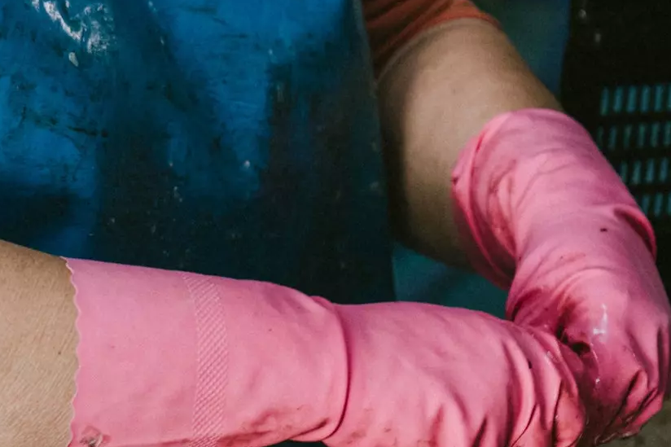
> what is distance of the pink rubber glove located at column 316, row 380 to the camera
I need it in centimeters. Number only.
103.6
